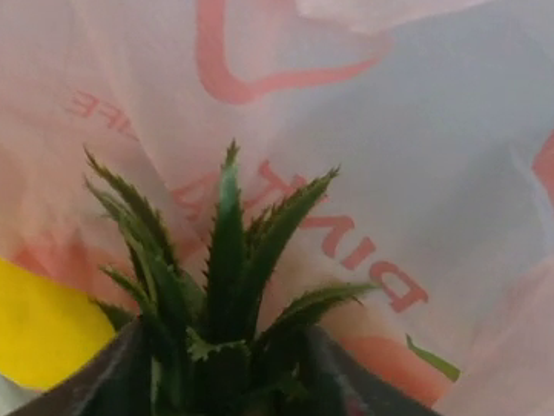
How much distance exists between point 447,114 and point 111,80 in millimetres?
130

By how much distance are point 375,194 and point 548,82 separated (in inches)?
3.72

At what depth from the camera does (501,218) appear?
24.6 centimetres

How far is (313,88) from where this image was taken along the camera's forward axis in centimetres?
23.0

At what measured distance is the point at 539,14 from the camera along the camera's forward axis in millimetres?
263

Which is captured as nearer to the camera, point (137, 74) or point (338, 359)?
point (338, 359)

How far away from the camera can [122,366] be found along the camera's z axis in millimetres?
110

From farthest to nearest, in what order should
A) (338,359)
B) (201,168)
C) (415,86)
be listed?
1. (415,86)
2. (201,168)
3. (338,359)

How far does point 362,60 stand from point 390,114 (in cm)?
2.4

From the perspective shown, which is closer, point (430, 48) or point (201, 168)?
point (201, 168)

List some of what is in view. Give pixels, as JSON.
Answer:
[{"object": "pineapple", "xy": [221, 298]}]

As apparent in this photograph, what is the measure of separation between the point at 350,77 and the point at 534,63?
3.23 inches

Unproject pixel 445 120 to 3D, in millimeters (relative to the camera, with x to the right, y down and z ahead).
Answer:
(66, -34, 243)

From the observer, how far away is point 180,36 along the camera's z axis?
22.0 cm

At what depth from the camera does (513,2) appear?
260 millimetres

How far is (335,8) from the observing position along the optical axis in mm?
242

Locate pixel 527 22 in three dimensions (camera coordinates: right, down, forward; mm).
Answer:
(103, -76, 261)

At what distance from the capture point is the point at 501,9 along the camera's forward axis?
0.260 meters
